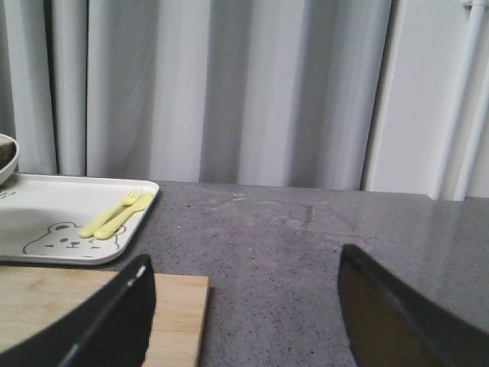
Input: Which way is the cutting board located at [36, 294] from the fingertips, left or right, and how far in mm? Answer in a sentence.
Output: The side offset from the fingertips to the cutting board located at [36, 294] works out to 206 mm left.
Input: Camera distance of the cutting board located at [36, 294] in mm? Answer in a sentence.
Output: Looking through the camera, the cutting board located at [36, 294] is about 371 mm away.
